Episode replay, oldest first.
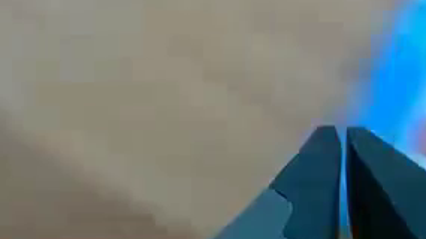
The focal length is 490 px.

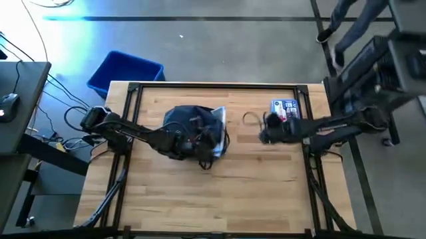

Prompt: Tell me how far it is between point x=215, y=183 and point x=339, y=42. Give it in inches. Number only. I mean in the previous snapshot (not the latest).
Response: 3.4

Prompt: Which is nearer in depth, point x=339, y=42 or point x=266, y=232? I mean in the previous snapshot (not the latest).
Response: point x=266, y=232

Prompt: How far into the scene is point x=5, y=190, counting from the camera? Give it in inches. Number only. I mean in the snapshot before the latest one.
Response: 7.6

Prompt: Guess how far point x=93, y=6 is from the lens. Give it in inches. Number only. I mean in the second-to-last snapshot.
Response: 8.2

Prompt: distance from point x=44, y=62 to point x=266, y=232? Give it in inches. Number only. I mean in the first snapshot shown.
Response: 6.3

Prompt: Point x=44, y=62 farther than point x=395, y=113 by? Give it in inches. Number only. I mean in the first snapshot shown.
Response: 1.1

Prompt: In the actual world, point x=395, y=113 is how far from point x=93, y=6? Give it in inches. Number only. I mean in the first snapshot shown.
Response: 5.1

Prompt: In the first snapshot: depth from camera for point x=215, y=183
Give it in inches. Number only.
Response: 8.0

